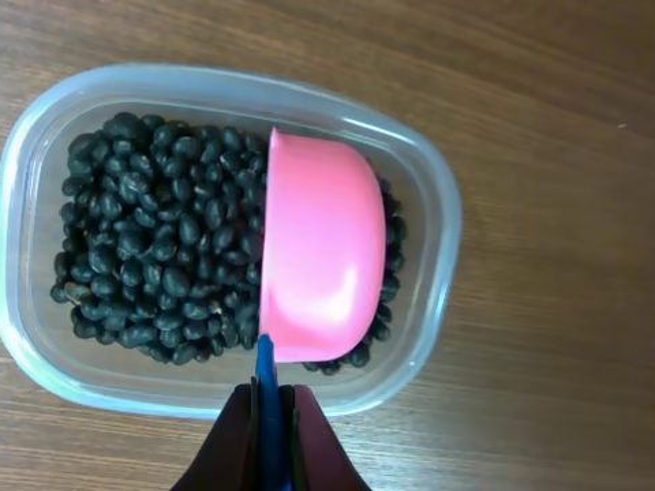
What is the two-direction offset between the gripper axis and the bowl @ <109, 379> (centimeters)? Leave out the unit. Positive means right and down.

-5.9, 3.9

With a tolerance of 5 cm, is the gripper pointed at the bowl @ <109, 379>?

no

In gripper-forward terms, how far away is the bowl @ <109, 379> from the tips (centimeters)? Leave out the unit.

5.1

